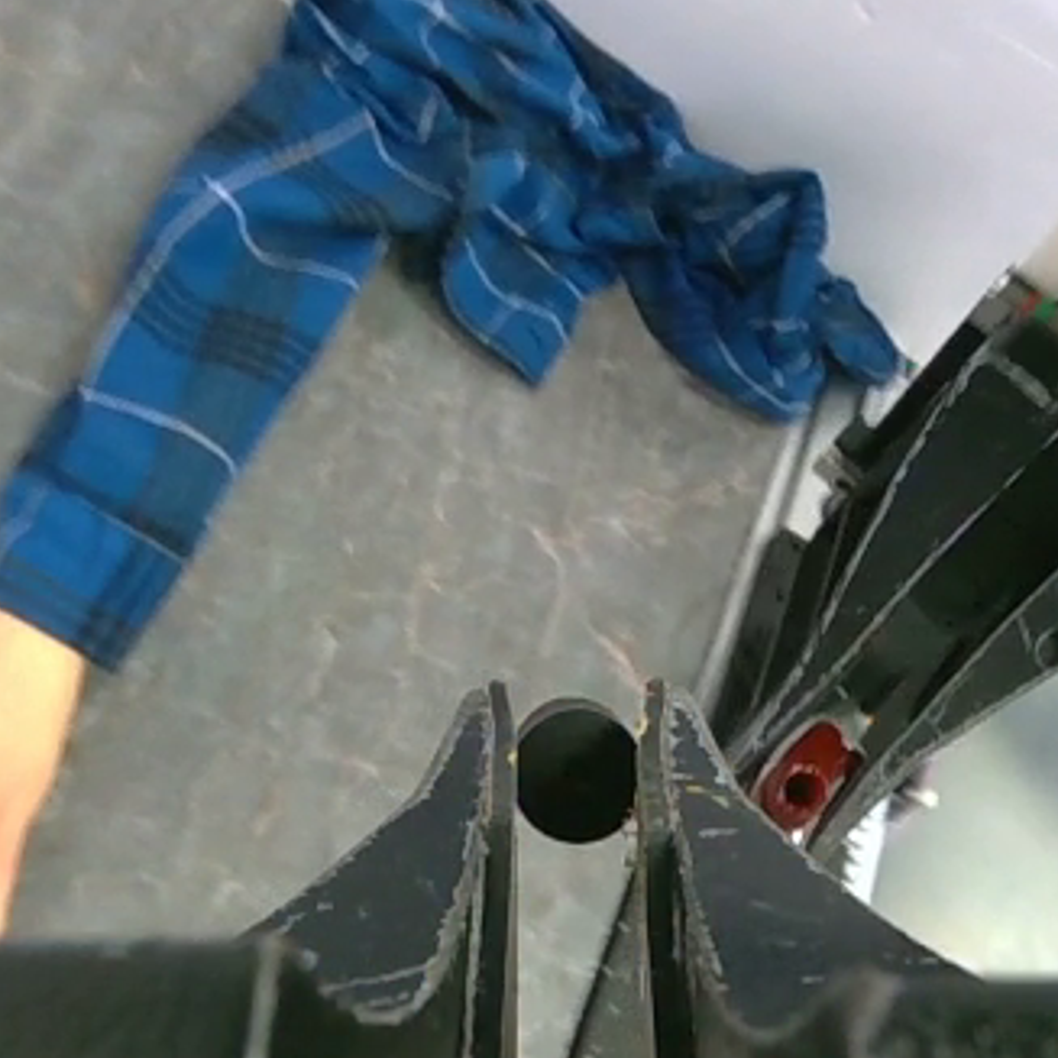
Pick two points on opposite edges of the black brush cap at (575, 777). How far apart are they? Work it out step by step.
Physical size ≈ 1.7 cm
Edge pixels: (575, 700), (575, 842)
Apparent size = 842 - 700 = 142 px
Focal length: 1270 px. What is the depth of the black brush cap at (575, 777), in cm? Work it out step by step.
Depth = focal length × physical size / apparent size = 1270 × 1.7 / 142 = 15.2 cm
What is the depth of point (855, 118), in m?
0.783
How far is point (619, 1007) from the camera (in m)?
0.582
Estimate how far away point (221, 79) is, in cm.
72.1
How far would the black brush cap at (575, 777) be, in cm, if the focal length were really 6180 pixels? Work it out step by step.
Depth = focal length × physical size / apparent size = 6180 × 1.7 / 142 = 74.0 cm
